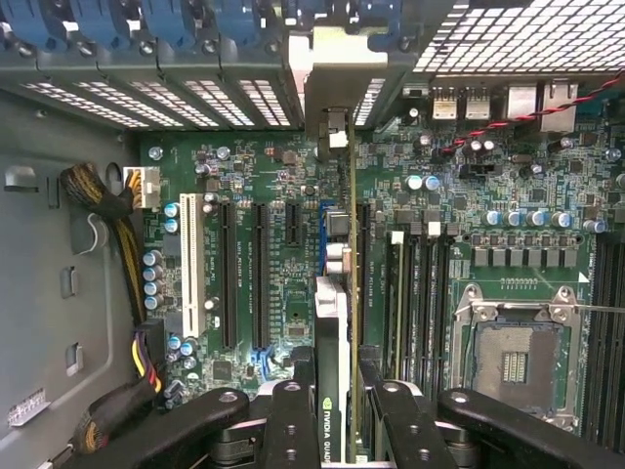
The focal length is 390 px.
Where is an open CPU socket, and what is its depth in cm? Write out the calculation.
Pixel: (513, 357)
Edge pixels: (451, 350), (578, 357)
Apparent size = √((578 - 451)² + (357 - 350)²) = 127 px
Real size ≈ 7.8 cm
Distance = focal length × real size / apparent size = 390 × 7.8 / 127 = 24.0 cm
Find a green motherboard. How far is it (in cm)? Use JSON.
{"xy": [244, 176], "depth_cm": 23.5}
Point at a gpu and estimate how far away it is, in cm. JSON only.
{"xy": [332, 322], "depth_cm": 13.1}
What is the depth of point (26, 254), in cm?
15.8
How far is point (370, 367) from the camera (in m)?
0.128
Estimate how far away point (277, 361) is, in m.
0.244
